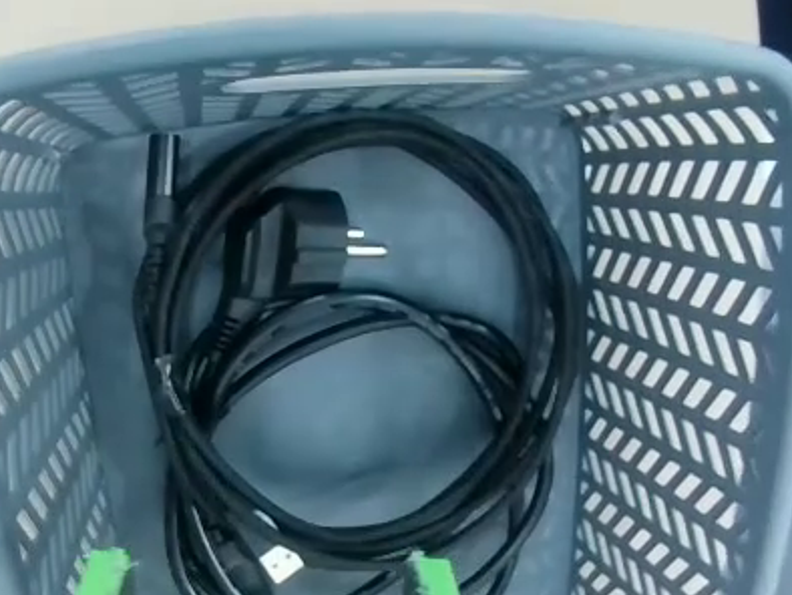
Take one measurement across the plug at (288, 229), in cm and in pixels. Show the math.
Real span ~ 3.7 cm
Endpoints: (275, 190), (310, 295)
Span in pixels = sqrt((310 - 275)**2 + (295 - 190)**2) = 111 px
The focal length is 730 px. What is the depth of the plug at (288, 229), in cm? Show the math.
Depth = focal length * real span / span in pixels = 730 * 3.7 / 111 = 24.3 cm
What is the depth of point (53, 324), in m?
0.22
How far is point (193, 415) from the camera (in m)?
0.25
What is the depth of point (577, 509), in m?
0.32
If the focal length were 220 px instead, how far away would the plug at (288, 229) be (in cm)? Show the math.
Depth = focal length * real span / span in pixels = 220 * 3.7 / 111 = 7.3 cm
